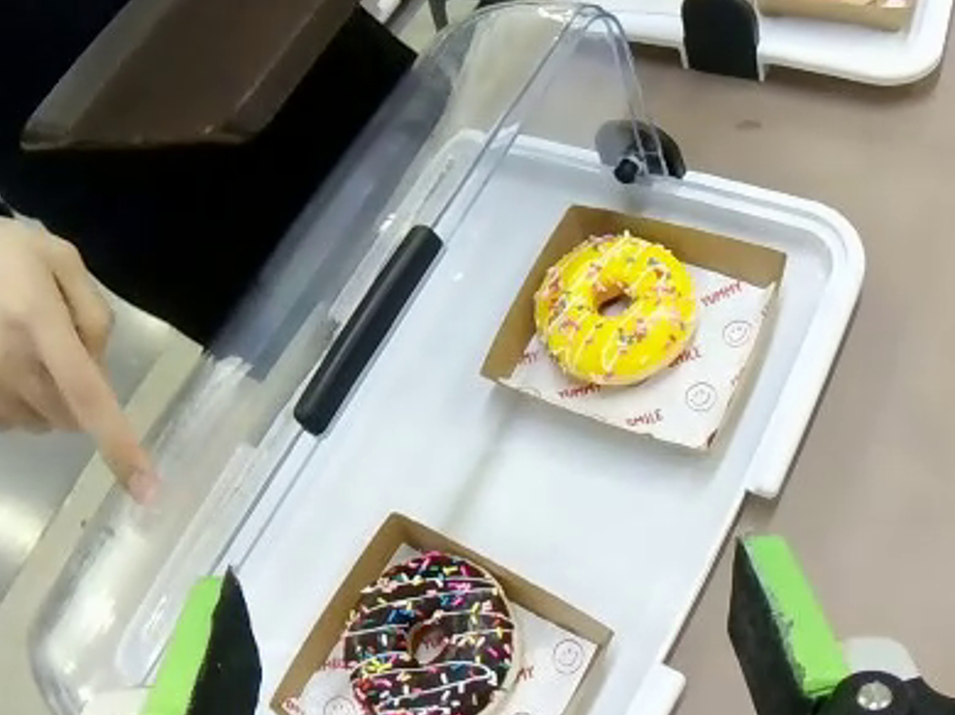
Looking from the camera, where would a wedge on the yellow donut at (x=603, y=351) stop it from drifting sideways into the sprinkled chocolate donut at (x=439, y=603), left or right?
Left
If this photo were turned upside down, would the yellow donut at (x=603, y=351) show up to the left or right of the sprinkled chocolate donut at (x=439, y=603)?
Left
If objects in the photo were listed from top to bottom, which of the yellow donut at (x=603, y=351) or the sprinkled chocolate donut at (x=439, y=603) would come earlier?
The yellow donut
